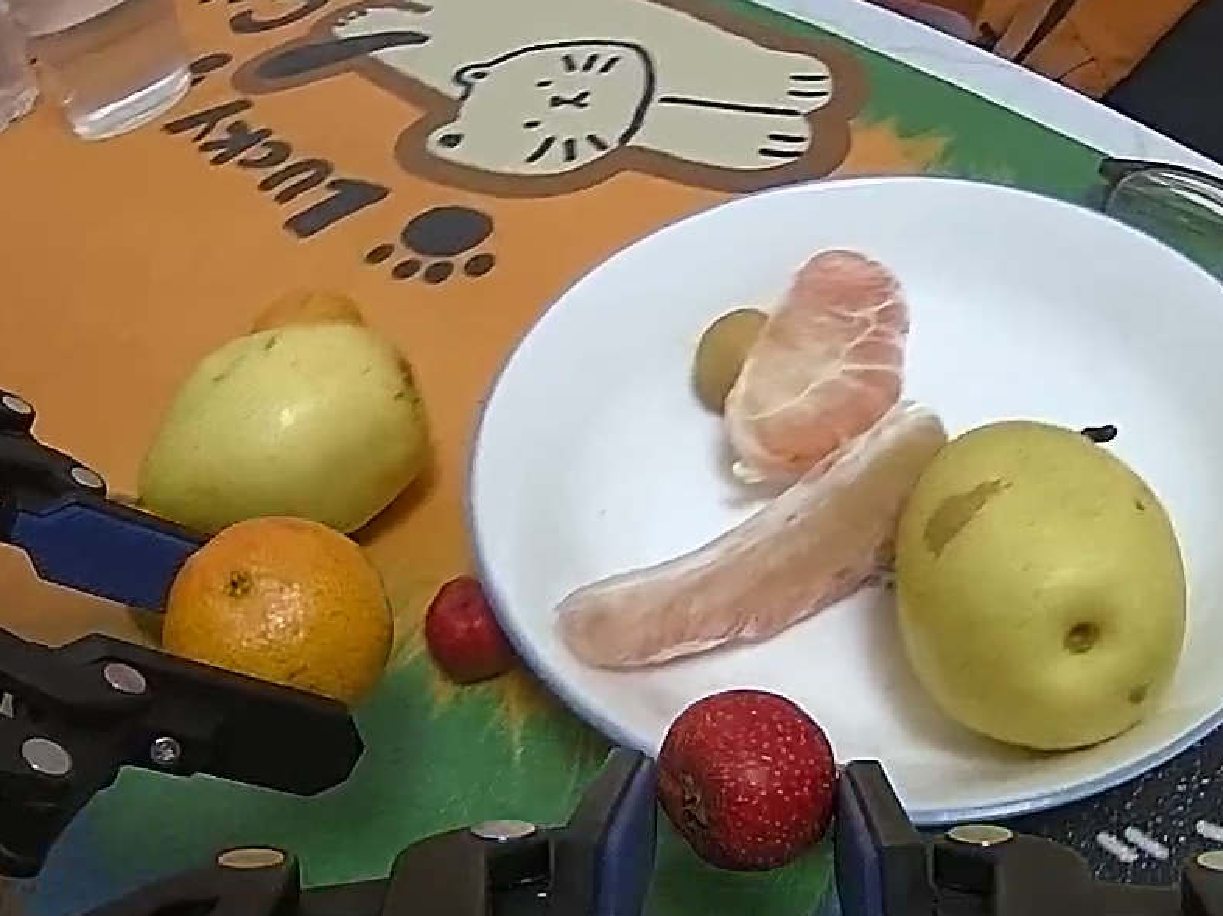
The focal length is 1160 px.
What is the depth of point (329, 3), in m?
0.597
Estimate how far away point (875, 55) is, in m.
0.479
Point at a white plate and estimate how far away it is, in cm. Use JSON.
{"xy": [1037, 255], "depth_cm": 32.1}
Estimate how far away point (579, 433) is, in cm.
29.9
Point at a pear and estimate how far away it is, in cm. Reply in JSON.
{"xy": [1040, 582], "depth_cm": 20.3}
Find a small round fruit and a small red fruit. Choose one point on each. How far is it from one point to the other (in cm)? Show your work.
Small round fruit: pixel (728, 349), depth ≈ 30.9 cm
Small red fruit: pixel (749, 776), depth ≈ 13.7 cm
Offset in the image plane ≈ 7.4 cm
Depth offset = 30.9 - 13.7 = 17.2 cm
Total distance = sqrt(offset in the image plane^2 + depth offset^2) = sqrt(7.4^2 + 17.2^2) = 18.7 cm
